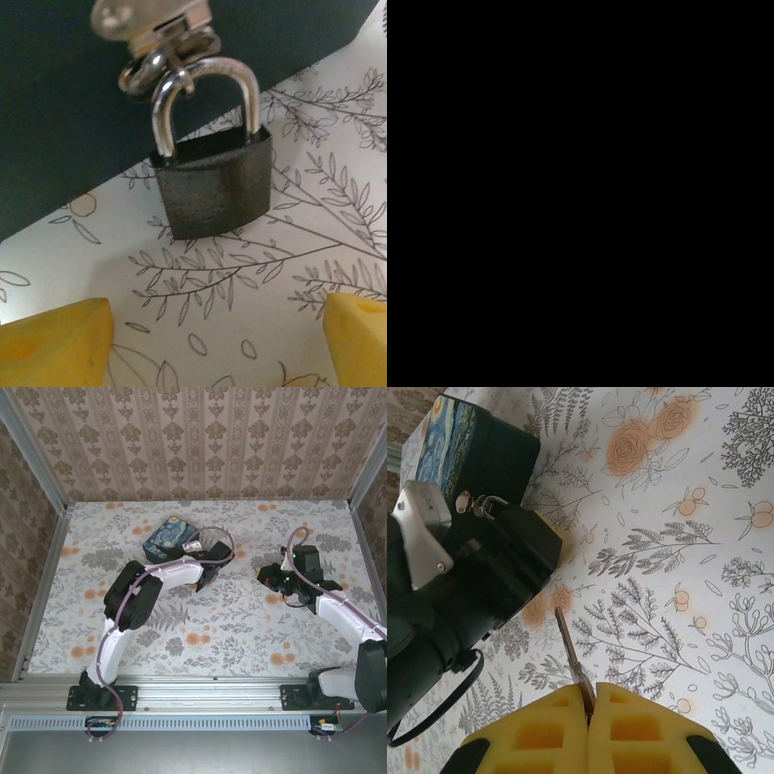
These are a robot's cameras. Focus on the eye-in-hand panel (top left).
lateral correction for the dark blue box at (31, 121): left: 3.6 centimeters
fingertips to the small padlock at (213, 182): left: 0.1 centimeters, up: 4.0 centimeters, forward: 0.3 centimeters
